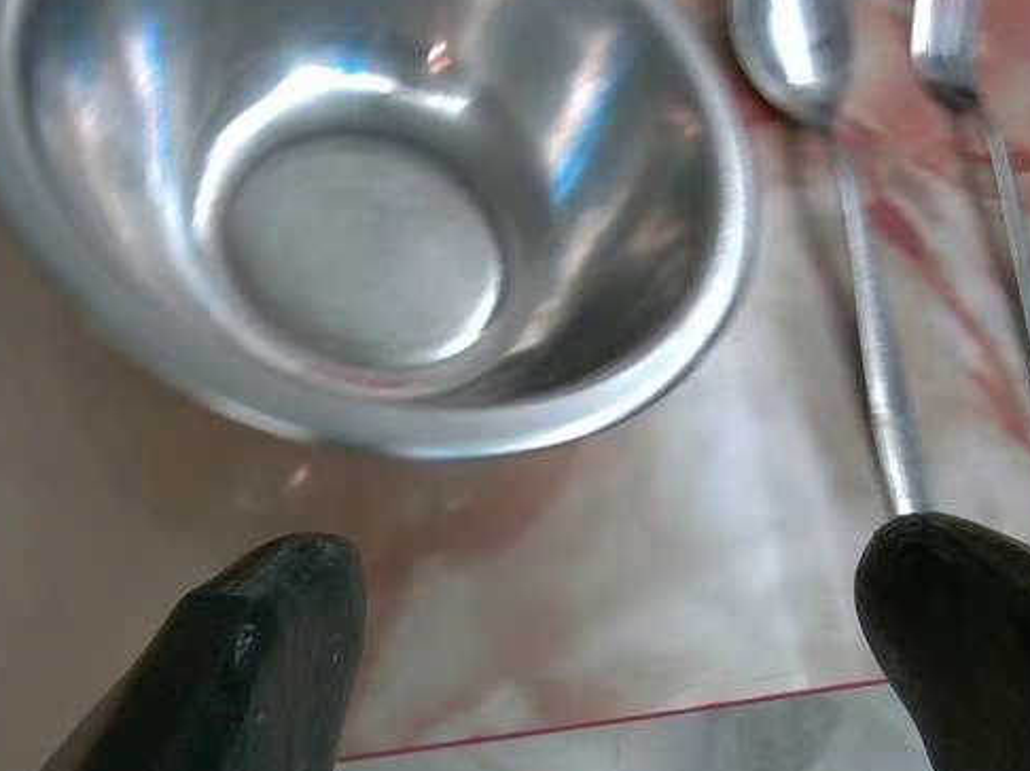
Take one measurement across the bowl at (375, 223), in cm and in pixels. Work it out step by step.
Actual size ≈ 11.6 cm
Opposite edges: (13, 223), (751, 223)
Size in pixels = 751 - 13 = 738 px
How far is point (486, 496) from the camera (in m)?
0.165
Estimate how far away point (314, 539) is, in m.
0.098
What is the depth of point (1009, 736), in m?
0.074
